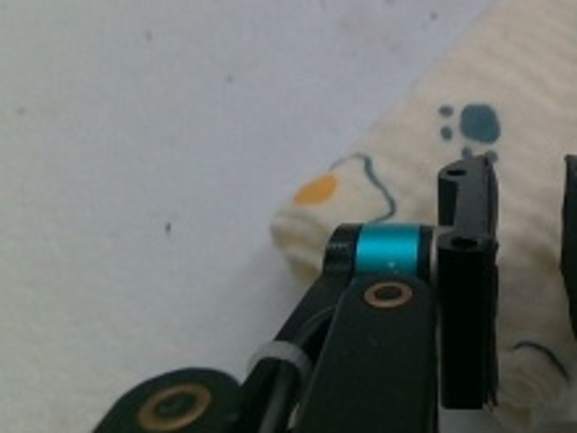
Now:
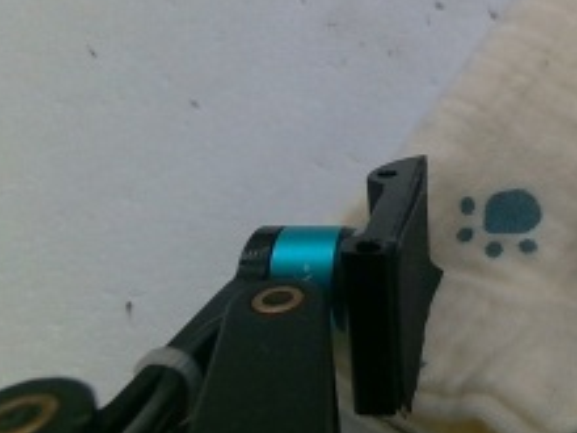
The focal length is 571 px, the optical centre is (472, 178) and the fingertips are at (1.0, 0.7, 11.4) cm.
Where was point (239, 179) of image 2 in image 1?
[263, 137]
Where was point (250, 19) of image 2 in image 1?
[279, 17]
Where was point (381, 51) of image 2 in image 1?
[385, 48]
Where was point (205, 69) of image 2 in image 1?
[240, 53]
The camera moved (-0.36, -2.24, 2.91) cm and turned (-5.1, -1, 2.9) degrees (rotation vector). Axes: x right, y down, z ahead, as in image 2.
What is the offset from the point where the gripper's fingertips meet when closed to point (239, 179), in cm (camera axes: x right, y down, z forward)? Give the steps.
Match in image 1: (263, 137)
Lens distortion: small
Without the rotation = (263, 137) rotated by (5.1, 1, -2.9) degrees = (269, 96)
Disparity in y = 96 - 179 = -83 px
Pixels from centre = 96 - 178 = -82 px
Depth = (focal length * move down - pixels from centre * move ahead) / disparity = (571 * (-2.24) - (-82) * 2.91) / (-83) = (-1279.04 - (-238.62)) / (-83) = -1040.42 / (-83) = 12.5 cm
Right of the camera = (x - centre x) * depth / focal length = (239 - 472) * 12.5 / 571 = -5.1 cm
Down from the camera = (y - centre y) * depth / focal length = (179 - 178) * 12.5 / 571 = 0.0 cm
From the fingertips = (right, down, depth) - fingertips = (-5.1, 0.0, 12.5) - (1.0, 0.7, 11.4) = (-6.1, -0.7, 1.1) cm
If I closed now, would that point be between the fingertips? no
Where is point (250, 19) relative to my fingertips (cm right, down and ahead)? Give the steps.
Match in image 1: (279, 17)
Lens distortion: small
Without the rotation = (279, 17) rotated by (5.1, 1, -2.9) degrees = (275, -28)
Disparity in y = -28 - 19 = -47 px
Pixels from centre = -28 - 178 = -206 px
Depth = (focal length * move down - pixels from centre * move ahead) / disparity = (571 * (-2.24) - (-206) * 2.91) / (-47) = (-1279.04 - (-599.46)) / (-47) = -679.58 / (-47) = 14.5 cm
Right of the camera = (x - centre x) * depth / focal length = (250 - 472) * 14.5 / 571 = -5.6 cm
Down from the camera = (y - centre y) * depth / focal length = (19 - 178) * 14.5 / 571 = -4.0 cm
From the fingertips = (right, down, depth) - fingertips = (-5.6, -4.0, 14.5) - (1.0, 0.7, 11.4) = (-6.6, -4.7, 3.1) cm
If I closed now, would that point be between the fingertips? no
